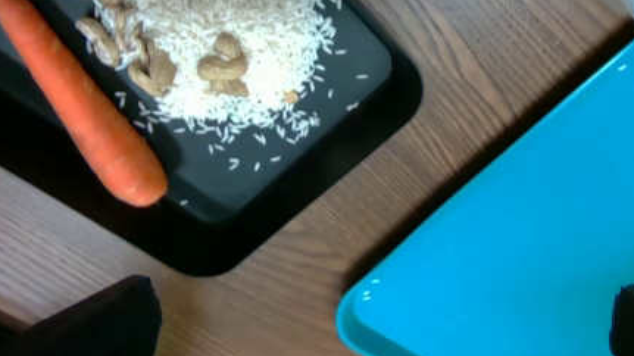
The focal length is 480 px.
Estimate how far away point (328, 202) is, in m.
0.325
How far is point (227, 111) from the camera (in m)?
0.279
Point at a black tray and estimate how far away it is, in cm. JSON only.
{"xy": [224, 211], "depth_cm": 31.7}
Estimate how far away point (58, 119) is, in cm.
26.9
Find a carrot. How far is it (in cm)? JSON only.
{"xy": [118, 155], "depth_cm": 25.7}
